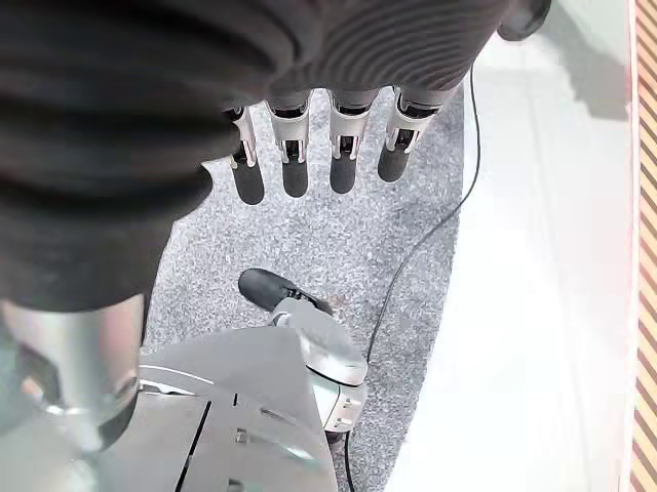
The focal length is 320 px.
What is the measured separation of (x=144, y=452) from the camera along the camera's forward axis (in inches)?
4.67

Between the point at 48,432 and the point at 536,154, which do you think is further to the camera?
the point at 536,154

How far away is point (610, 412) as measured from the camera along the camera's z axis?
2.216ft

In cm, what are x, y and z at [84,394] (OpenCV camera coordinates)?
(-5.1, 2.9, 7.2)

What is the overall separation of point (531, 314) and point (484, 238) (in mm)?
185

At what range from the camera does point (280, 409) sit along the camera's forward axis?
17.0cm

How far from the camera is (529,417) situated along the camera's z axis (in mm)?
655

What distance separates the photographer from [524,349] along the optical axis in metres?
0.677

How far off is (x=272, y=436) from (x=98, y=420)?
0.278 ft

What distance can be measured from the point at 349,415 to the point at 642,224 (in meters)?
0.887

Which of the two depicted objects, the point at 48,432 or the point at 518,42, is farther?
the point at 518,42

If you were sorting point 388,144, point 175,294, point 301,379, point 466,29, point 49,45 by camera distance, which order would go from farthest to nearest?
1. point 175,294
2. point 301,379
3. point 388,144
4. point 466,29
5. point 49,45

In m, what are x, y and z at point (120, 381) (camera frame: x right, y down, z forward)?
(-0.047, 0.028, 0.077)

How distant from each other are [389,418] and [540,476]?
1.070ft

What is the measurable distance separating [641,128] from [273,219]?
3.178 ft

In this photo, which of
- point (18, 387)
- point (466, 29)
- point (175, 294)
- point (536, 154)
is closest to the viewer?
point (466, 29)

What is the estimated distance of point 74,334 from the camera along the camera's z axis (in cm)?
6.2

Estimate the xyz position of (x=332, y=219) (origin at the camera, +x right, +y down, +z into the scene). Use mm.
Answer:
(34, -95, 685)

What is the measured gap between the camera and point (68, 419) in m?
0.075

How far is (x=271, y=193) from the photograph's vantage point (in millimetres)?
680

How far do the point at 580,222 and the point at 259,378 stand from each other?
86.4cm

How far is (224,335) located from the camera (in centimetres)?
24.4

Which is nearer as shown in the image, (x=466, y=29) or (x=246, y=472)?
(x=466, y=29)
